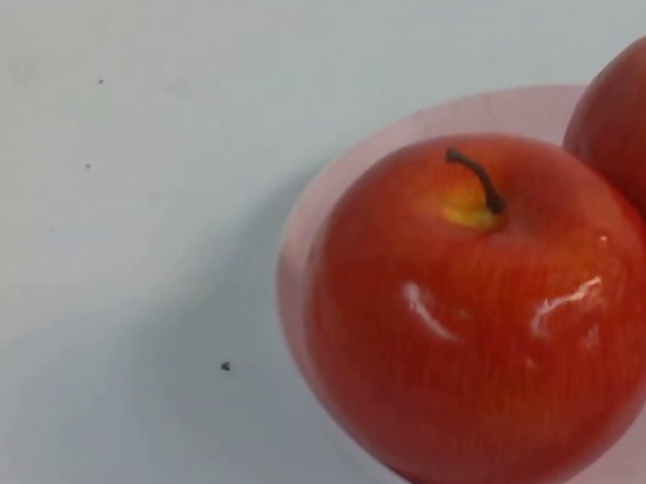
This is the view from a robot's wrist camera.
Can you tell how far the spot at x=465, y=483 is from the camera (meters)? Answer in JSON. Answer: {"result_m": 0.220}
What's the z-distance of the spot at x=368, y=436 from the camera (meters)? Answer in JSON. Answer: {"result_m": 0.226}
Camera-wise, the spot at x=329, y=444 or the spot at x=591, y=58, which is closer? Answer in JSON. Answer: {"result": "spot at x=329, y=444"}
